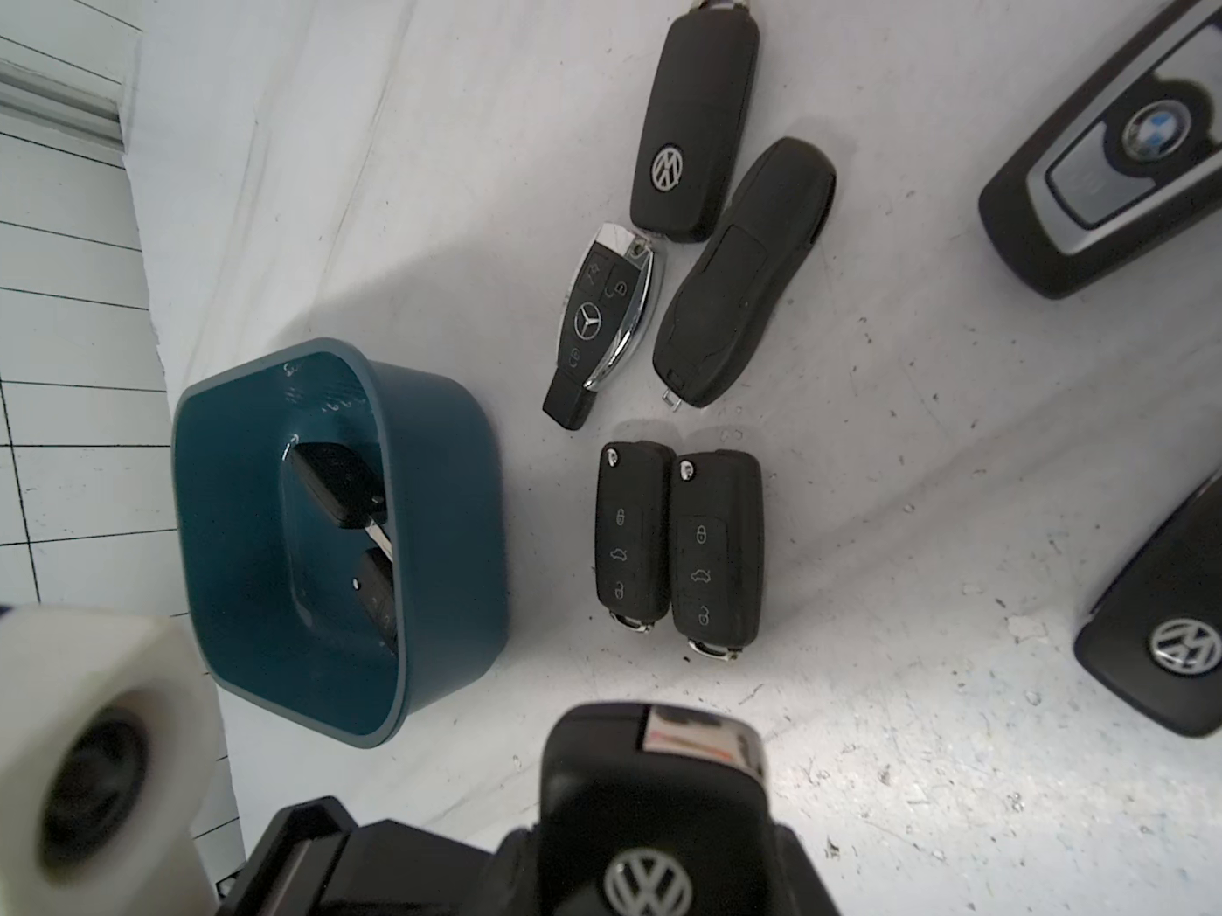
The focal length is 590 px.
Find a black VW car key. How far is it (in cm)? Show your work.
Position in the image: (651, 871)
Opposite edges: (539, 876), (765, 876)
Size in pixels = 765 - 539 = 226 px
Actual size ≈ 3.2 cm
Depth = focal length × actual size / size in pixels = 590 × 3.2 / 226 = 8.4 cm
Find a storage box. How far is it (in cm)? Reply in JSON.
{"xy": [461, 510], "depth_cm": 25.7}
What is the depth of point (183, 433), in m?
0.357
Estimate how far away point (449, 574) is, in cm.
24.8
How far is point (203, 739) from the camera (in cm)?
9.7
